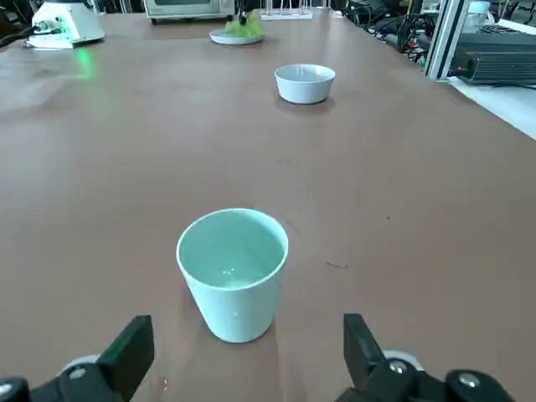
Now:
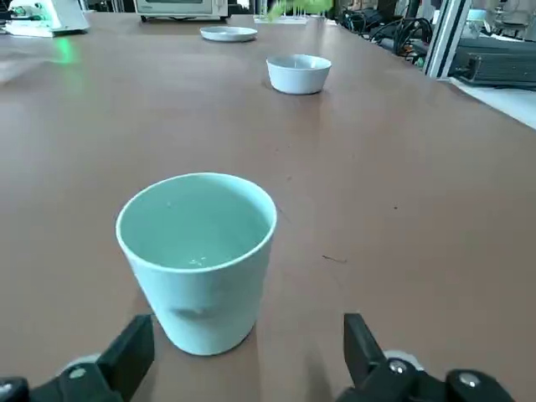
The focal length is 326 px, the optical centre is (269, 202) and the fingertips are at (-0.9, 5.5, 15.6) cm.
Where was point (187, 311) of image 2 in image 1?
[226, 313]
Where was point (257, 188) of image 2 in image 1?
[272, 221]
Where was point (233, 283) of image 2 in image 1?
[259, 296]
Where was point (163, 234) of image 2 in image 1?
[203, 254]
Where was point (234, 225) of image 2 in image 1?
[255, 246]
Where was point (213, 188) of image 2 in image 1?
[239, 220]
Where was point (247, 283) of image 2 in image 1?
[268, 295]
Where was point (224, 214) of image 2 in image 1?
[247, 238]
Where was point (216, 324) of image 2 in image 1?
[245, 321]
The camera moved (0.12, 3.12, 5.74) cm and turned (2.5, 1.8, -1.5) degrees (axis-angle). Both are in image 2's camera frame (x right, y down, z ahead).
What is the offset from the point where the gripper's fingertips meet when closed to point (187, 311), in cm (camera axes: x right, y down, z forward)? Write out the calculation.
Match in image 1: (226, 313)
Lens distortion: small
With the camera's turn undone = (226, 313) rotated by (-2.5, -1.8, 1.5) degrees = (212, 328)
Disparity in x = 212 - 187 = 25 px
Pixels from centre = 212 - 269 = -57 px
Depth = (focal length * move right - pixels from centre * move ahead) / disparity = (326 * 0.12 - (-57) * 5.74) / 25 = (39.12 - (-327.18)) / 25 = 366.3 / 25 = 14.7 cm
Right of the camera = (x - centre x) * depth / focal length = (187 - 269) * 14.7 / 326 = -3.7 cm
Down from the camera = (y - centre y) * depth / focal length = (311 - 202) * 14.7 / 326 = 4.9 cm
Offset = (right, down, depth) - fingertips = (-3.7, 4.9, 14.7) - (-0.9, 5.5, 15.6) = (-2.8, -0.6, -0.9) cm
Between the fingers? maybe
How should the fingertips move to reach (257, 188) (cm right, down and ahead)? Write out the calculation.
Match in image 1: (272, 221)
Lens distortion: small
With the camera's turn undone = (272, 221) rotated by (-2.5, -1.8, 1.5) degrees = (261, 235)
Disparity in y = 235 - 188 = 47 px
Pixels from centre = 235 - 202 = 33 px
Depth = (focal length * move down - pixels from centre * move ahead) / disparity = (326 * 3.12 - 33 * 5.74) / 47 = (1017.12 - 189.42) / 47 = 827.7 / 47 = 17.6 cm
Right of the camera = (x - centre x) * depth / focal length = (257 - 269) * 17.6 / 326 = -0.6 cm
Down from the camera = (y - centre y) * depth / focal length = (188 - 202) * 17.6 / 326 = -0.8 cm
Offset = (right, down, depth) - fingertips = (-0.6, -0.8, 17.6) - (-0.9, 5.5, 15.6) = (0.3, -6.3, 2.0) cm
Between the fingers? no
